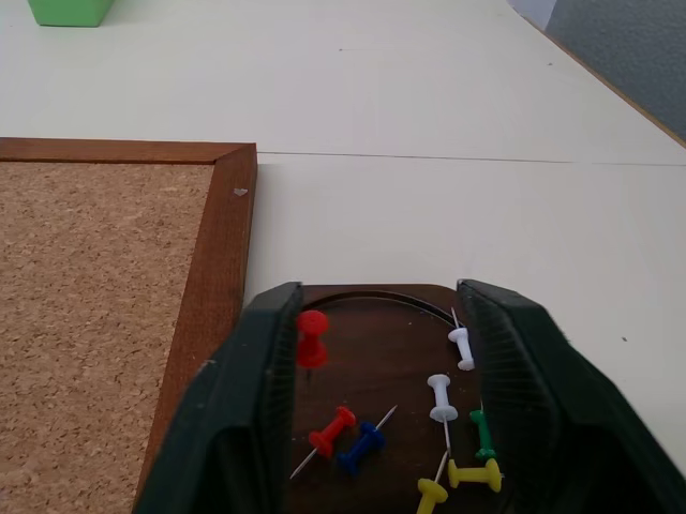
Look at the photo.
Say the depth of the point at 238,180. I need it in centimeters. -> 19.8 cm.
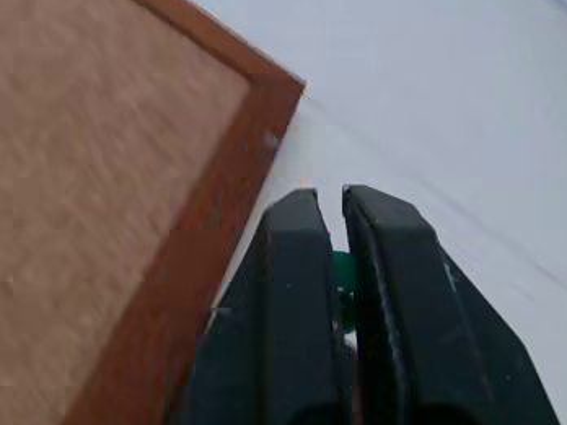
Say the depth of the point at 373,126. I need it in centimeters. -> 28.2 cm.
